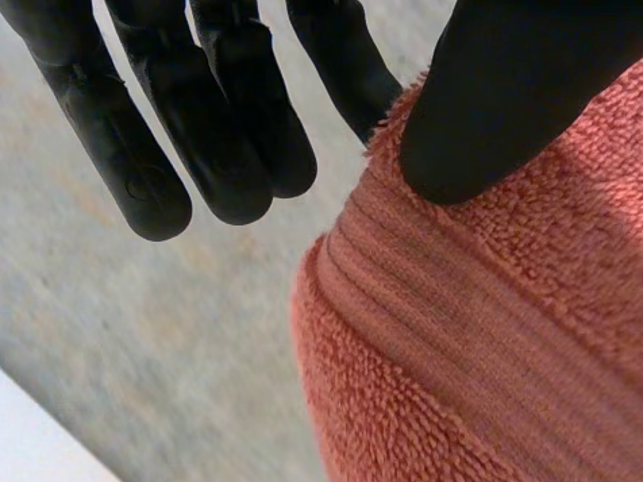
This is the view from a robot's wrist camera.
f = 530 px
Estimate the camera's range to the point at [131, 405].

65.1 cm

Checking: how far is the point at [222, 228] from my camera right now?

67.5 cm

How far from the point at [130, 436] is the point at [222, 228]?

28.2 cm

How much distance separates the camera from the point at [130, 436]?

64.9 cm

From this vantage point, how far off is the point at [160, 319]?

66.1 cm

